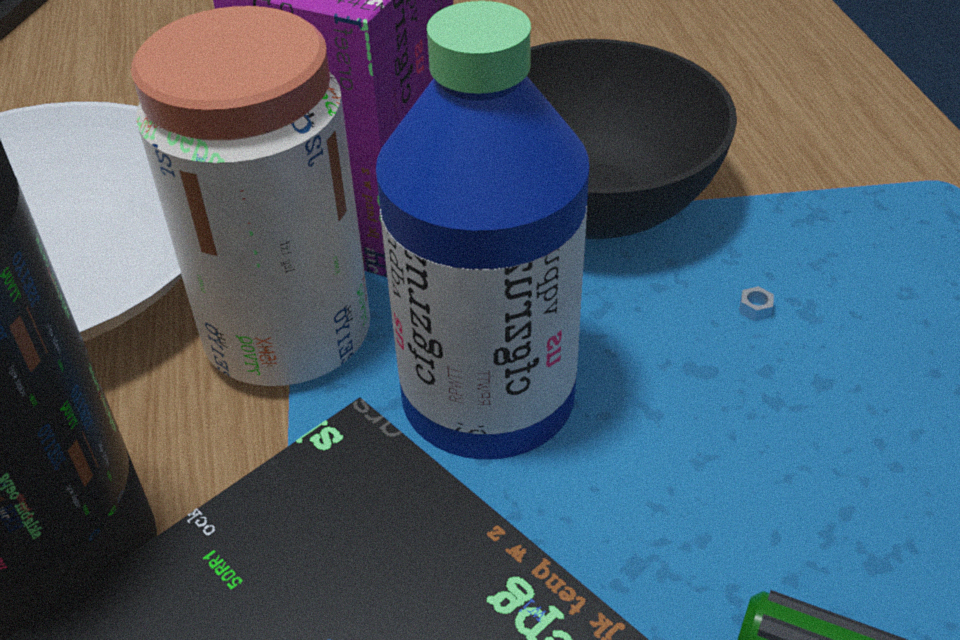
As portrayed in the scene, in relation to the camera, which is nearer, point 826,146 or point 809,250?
point 809,250

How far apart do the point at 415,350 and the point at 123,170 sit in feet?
0.728

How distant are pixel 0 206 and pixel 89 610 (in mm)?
135

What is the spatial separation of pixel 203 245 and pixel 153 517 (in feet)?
0.324

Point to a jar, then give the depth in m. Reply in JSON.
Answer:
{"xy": [256, 190], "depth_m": 0.347}

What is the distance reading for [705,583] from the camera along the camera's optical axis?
352mm

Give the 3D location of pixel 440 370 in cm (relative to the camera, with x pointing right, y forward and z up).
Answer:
(-1.4, 36.3, -1.7)

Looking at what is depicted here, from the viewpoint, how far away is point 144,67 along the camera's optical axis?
34.2cm

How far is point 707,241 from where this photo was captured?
1.566 ft

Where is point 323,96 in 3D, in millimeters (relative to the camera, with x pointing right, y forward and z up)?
(-52, 351, 74)

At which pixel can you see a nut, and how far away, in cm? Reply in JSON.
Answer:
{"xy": [758, 298], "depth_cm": 44.6}

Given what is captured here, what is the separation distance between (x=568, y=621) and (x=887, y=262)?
24.2 centimetres

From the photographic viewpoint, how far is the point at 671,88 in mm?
502

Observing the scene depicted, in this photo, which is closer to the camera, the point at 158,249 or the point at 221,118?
the point at 221,118

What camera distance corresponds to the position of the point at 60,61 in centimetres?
60.8

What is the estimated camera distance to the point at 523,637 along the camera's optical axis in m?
0.314

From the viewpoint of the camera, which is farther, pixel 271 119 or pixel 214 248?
pixel 214 248

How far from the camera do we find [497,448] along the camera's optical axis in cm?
38.7

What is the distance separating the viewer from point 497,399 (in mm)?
368
